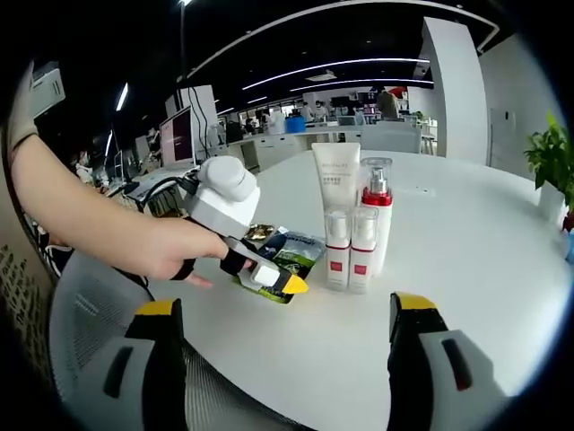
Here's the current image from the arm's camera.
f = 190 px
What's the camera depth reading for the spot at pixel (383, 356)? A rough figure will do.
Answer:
142 millimeters
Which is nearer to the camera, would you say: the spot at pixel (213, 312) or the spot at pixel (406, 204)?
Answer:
The spot at pixel (213, 312)
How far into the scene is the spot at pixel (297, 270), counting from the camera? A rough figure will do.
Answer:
291 millimeters
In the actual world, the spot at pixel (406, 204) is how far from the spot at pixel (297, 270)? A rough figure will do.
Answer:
332 millimeters
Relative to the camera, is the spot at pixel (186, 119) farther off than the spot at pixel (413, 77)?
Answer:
No
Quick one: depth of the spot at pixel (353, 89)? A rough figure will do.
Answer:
4346 millimeters
